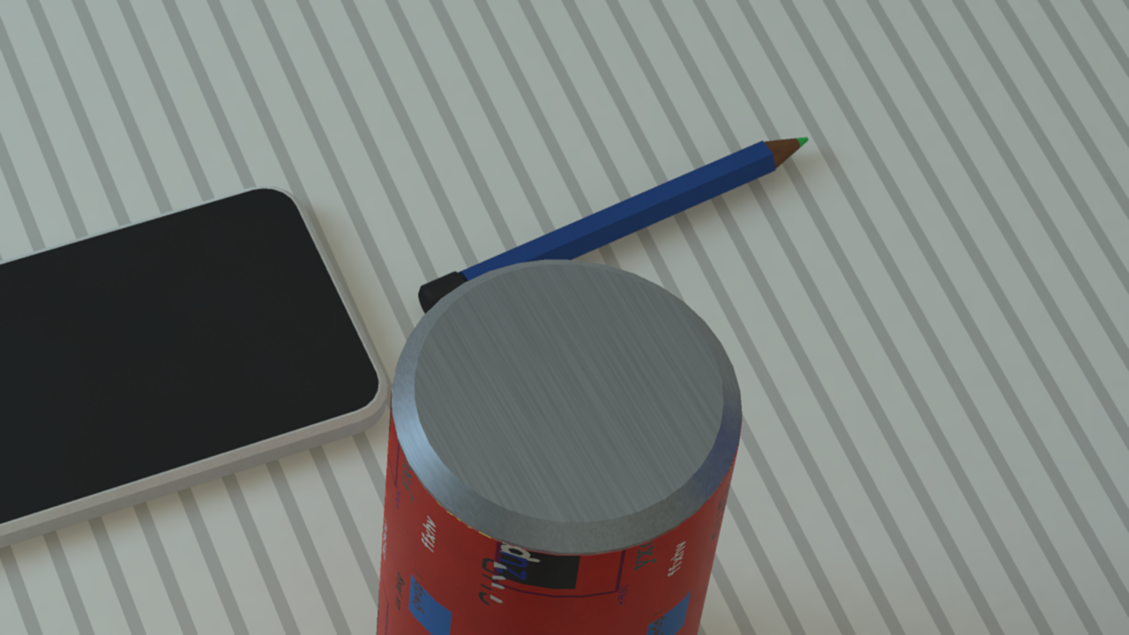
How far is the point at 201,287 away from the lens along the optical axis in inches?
30.48

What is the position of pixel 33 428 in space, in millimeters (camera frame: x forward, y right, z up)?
(749, -118, -25)

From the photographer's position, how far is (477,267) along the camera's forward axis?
0.783 meters

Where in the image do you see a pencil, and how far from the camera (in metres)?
[629, 213], 0.795 metres

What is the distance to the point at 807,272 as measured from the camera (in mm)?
800

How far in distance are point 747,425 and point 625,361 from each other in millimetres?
145

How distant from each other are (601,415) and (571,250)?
0.168m

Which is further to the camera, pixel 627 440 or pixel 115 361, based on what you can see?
pixel 115 361

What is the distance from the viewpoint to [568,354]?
63.3 cm

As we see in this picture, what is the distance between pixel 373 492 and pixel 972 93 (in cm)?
19.0

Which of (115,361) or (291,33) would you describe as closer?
(115,361)

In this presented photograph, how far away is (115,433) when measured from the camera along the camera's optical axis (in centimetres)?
75.0

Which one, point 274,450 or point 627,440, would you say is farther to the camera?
point 274,450

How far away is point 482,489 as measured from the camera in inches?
24.19

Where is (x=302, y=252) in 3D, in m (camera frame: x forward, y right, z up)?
(0.782, -0.061, 0.015)

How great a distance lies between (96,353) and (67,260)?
0.088 feet

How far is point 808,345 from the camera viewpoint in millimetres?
788

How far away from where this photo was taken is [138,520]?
74.7 centimetres
